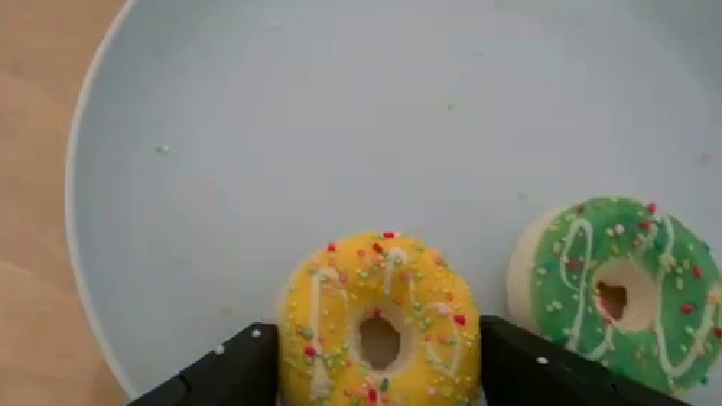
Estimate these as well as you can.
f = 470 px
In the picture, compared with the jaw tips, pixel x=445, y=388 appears lower.
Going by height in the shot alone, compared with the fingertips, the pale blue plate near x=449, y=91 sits higher.
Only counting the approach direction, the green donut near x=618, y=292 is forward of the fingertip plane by 0.007 meters.
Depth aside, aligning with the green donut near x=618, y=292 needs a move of 0.058 meters right and 0.008 meters up.
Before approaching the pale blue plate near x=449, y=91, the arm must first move 0.021 meters right and 0.053 meters up.
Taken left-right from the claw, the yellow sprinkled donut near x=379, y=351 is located 0.001 meters left.
